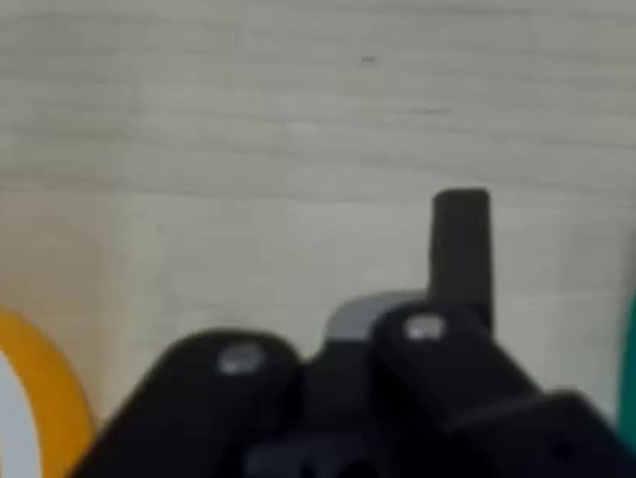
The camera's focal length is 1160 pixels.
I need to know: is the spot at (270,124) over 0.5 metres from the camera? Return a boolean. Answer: false
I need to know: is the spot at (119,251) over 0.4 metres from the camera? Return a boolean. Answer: false
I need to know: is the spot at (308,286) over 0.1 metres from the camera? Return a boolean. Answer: true
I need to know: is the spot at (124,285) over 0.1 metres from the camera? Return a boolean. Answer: true
